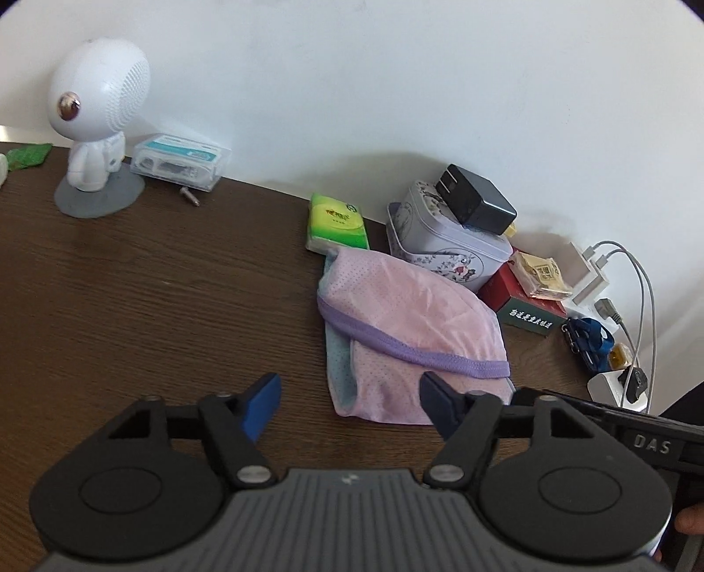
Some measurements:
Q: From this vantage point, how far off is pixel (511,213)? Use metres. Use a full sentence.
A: Looking through the camera, pixel (511,213) is about 0.262 metres away.
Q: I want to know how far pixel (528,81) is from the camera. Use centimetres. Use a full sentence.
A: In this image, the depth of pixel (528,81) is roughly 22.1 centimetres.
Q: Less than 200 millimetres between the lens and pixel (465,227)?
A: No.
